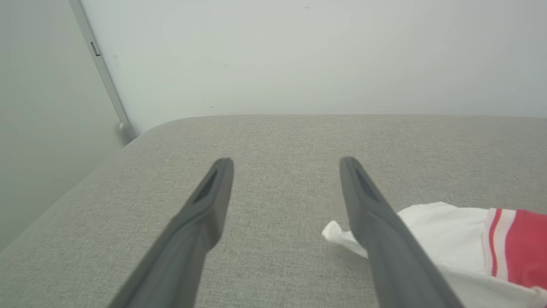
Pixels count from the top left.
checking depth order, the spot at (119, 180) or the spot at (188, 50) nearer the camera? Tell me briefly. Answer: The closer one is the spot at (119, 180).
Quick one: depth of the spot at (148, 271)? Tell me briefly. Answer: 6.5 cm from the camera.
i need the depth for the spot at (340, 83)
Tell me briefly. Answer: That's 63.5 cm.
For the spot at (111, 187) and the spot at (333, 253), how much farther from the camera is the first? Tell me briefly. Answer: Looks like 13.2 cm.
